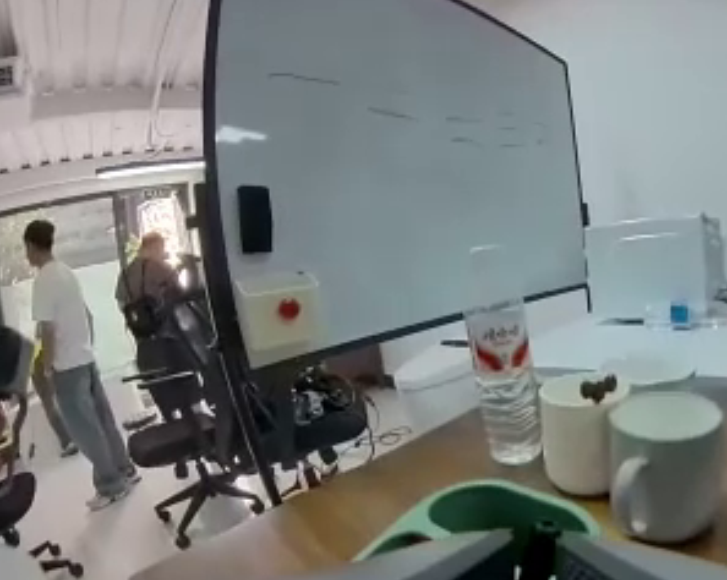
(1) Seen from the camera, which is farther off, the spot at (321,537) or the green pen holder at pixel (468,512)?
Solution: It would be the spot at (321,537).
